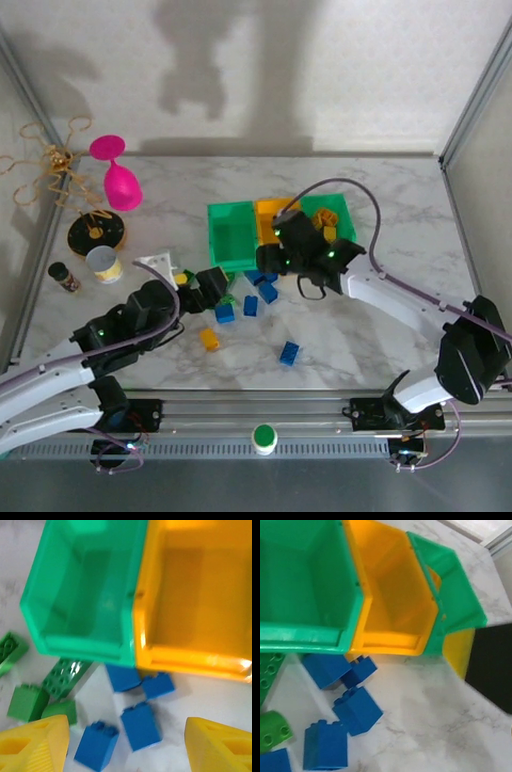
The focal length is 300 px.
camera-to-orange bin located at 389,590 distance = 446 mm
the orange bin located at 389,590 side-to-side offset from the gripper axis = 35 mm to the right
